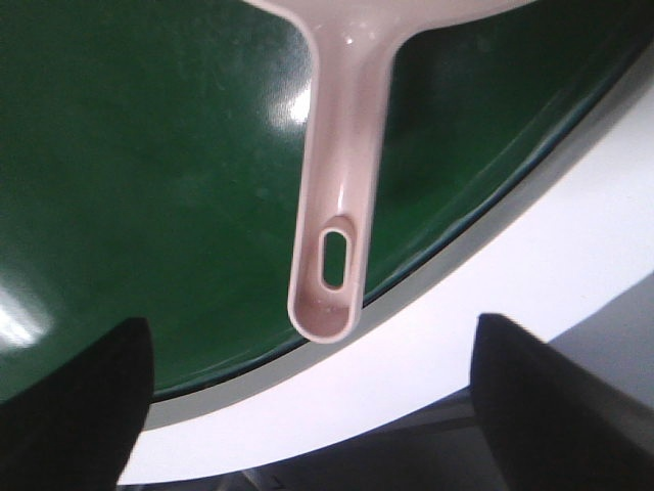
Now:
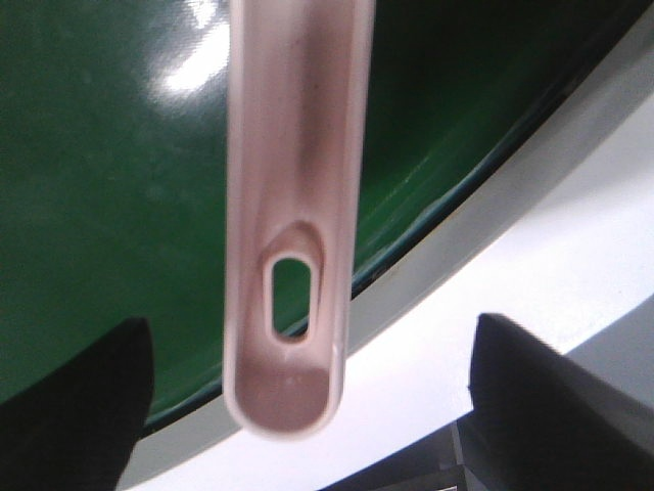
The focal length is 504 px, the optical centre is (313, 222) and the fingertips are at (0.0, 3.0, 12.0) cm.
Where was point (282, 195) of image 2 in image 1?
[334, 196]
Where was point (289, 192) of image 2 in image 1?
[338, 194]
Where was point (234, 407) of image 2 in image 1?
[292, 316]
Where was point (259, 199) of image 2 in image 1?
[319, 197]
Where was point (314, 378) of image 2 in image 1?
[342, 310]
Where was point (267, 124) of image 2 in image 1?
[328, 152]
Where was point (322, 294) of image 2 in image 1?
[353, 259]
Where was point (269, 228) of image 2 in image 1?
[324, 215]
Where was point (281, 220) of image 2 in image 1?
[332, 211]
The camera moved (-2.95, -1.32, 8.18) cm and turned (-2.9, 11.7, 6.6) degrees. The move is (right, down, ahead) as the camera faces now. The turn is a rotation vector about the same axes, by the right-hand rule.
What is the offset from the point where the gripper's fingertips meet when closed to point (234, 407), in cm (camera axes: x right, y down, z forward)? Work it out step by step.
Same point in image 1: (292, 316)
Lens distortion: small
Corrected for the turn = (292, 316) rotated by (2.9, -11.7, -6.6) degrees = (197, 300)
Disparity in y = 300 - 407 = -107 px
Pixels from centre = 300 - 222 = 78 px
Depth = (focal length × move down - pixels from centre × move ahead) / disparity = (504 × (-1.32) - 78 × 8.18) / (-107) = (-665.28 - 638.04) / (-107) = -1303.32 / (-107) = 12.2 cm
Right of the camera = (x - centre x) × depth / focal length = (234 - 313) × 12.2 / 504 = -1.9 cm
Down from the camera = (y - centre y) × depth / focal length = (407 - 222) × 12.2 / 504 = 4.5 cm
From the fingertips = (right, down, depth) - fingertips = (-1.9, 4.5, 12.2) - (0.0, 3.0, 12.0) = (-1.9, 1.5, 0.2) cm
Is that point where the fingertips would close? maybe
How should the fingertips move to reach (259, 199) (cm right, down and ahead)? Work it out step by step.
Same point in image 1: (319, 197)
Lens distortion: small
Corrected for the turn = (319, 197) rotated by (2.9, -11.7, -6.6) degrees = (210, 176)
Disparity in x = 210 - 259 = -49 px
Pixels from centre = 210 - 313 = -103 px
Depth = (focal length × move right - pixels from centre × move ahead) / disparity = (504 × (-2.95) - (-103) × 8.18) / (-49) = (-1486.8 - (-842.54)) / (-49) = -644.26 / (-49) = 13.1 cm
Right of the camera = (x - centre x) × depth / focal length = (259 - 313) × 13.1 / 504 = -1.4 cm
Down from the camera = (y - centre y) × depth / focal length = (199 - 222) × 13.1 / 504 = -0.6 cm
From the fingertips = (right, down, depth) - fingertips = (-1.4, -0.6, 13.1) - (0.0, 3.0, 12.0) = (-1.4, -3.6, 1.1) cm
Is that point where the fingertips would close? no
